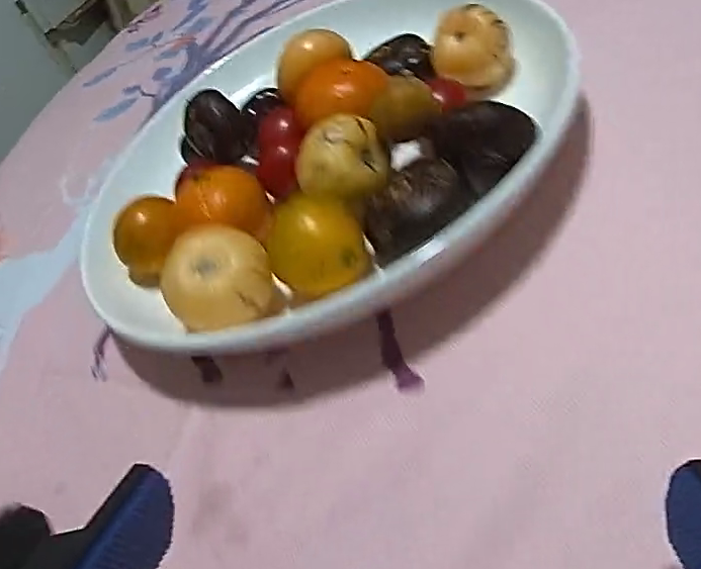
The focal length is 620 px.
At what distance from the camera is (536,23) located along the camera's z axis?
26.7 centimetres

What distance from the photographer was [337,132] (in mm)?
239

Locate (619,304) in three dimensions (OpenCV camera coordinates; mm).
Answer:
(87, 6, 190)

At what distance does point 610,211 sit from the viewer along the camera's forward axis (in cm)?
21.6

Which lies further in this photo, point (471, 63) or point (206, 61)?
point (206, 61)

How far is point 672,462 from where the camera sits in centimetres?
14.9

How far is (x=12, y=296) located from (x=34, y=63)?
4.489 ft

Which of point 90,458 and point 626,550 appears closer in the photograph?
point 626,550

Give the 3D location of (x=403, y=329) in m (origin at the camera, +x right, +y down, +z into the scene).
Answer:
(0.019, 0.016, 0.222)

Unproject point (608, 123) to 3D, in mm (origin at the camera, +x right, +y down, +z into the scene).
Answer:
(110, -71, 248)

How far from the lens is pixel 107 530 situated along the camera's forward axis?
0.09 m

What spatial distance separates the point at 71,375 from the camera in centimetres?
29.1

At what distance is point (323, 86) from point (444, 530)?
195mm

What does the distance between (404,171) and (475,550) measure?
136mm

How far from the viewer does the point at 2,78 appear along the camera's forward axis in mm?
1355

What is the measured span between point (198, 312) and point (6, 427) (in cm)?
15.5

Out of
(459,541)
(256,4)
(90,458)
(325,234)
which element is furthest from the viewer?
(256,4)

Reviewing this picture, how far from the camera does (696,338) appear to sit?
0.17 m

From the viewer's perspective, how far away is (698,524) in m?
0.09

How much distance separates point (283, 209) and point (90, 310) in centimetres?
15.8

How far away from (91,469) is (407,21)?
0.29 meters

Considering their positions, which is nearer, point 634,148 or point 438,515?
point 438,515

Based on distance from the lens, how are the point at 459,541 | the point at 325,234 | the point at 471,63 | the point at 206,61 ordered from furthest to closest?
the point at 206,61 > the point at 471,63 > the point at 325,234 > the point at 459,541
